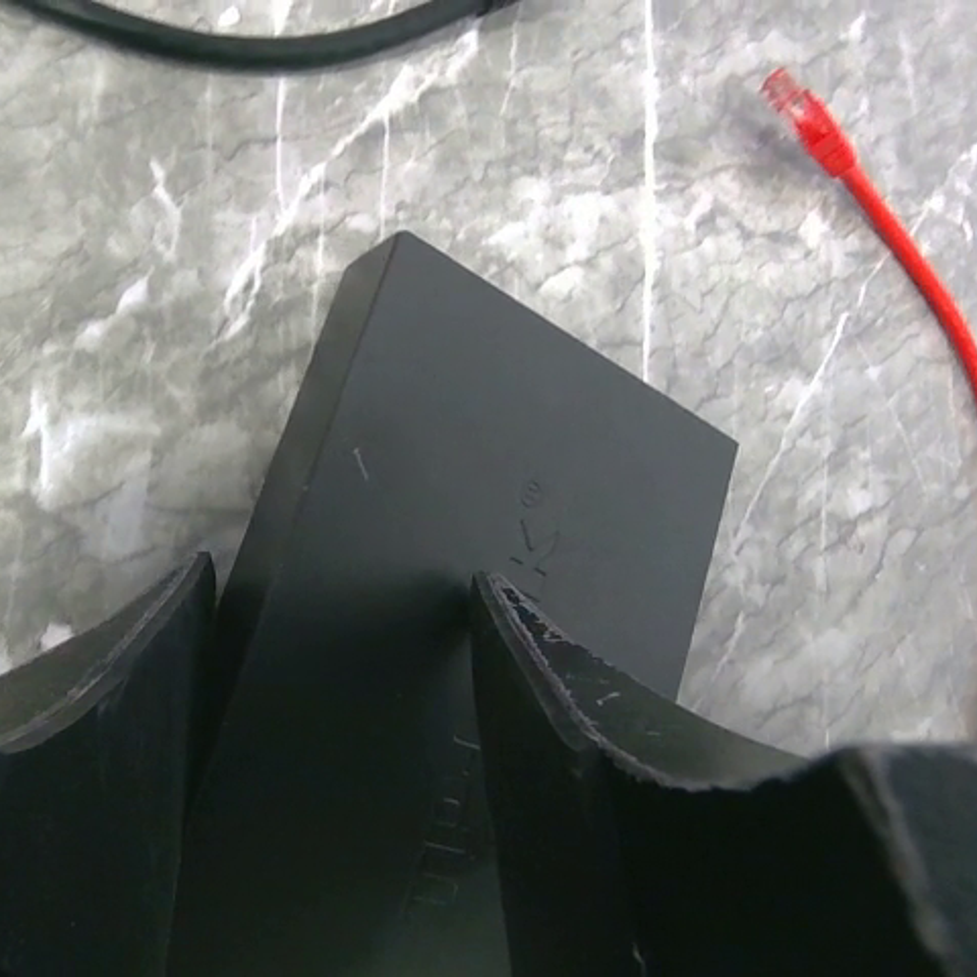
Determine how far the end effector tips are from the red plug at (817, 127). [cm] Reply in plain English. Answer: Distance from the fingertips to the red plug at (817, 127): 21.4 cm.
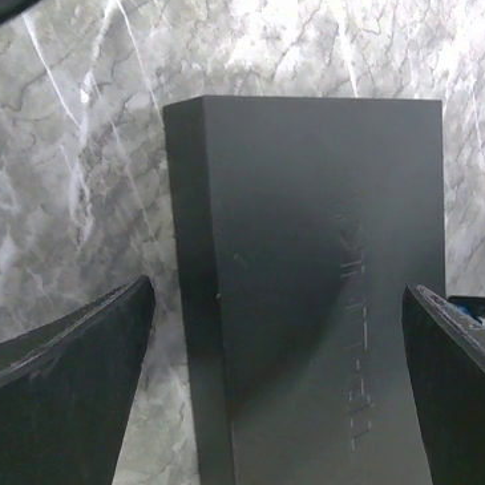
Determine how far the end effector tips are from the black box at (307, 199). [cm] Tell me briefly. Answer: Distance from the fingertips to the black box: 3.0 cm.
